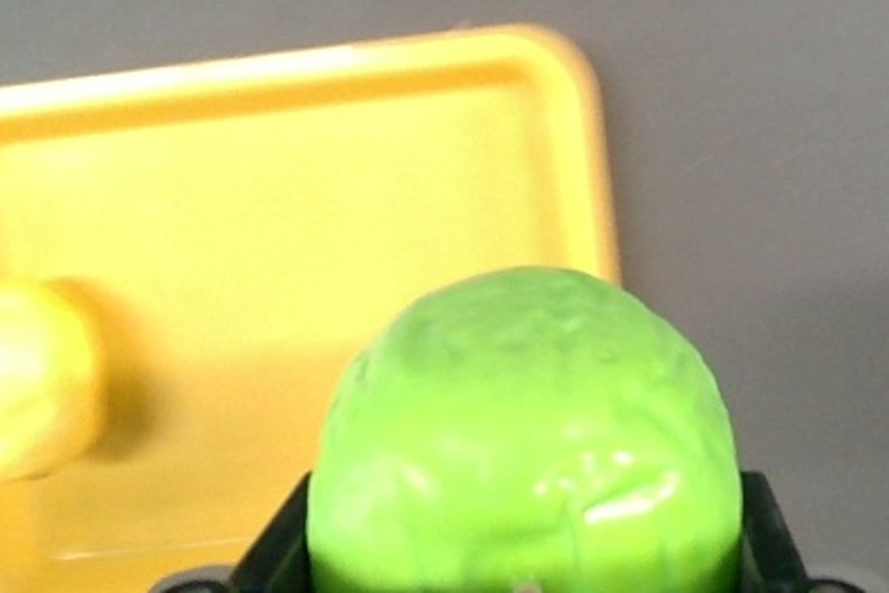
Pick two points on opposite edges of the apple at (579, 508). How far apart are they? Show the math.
Physical size ≈ 6.5 cm
Edge pixels: (308, 508), (741, 508)
Size in pixels = 741 − 308 = 433 px
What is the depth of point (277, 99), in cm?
41.3
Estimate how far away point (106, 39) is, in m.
0.42
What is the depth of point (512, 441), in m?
0.12
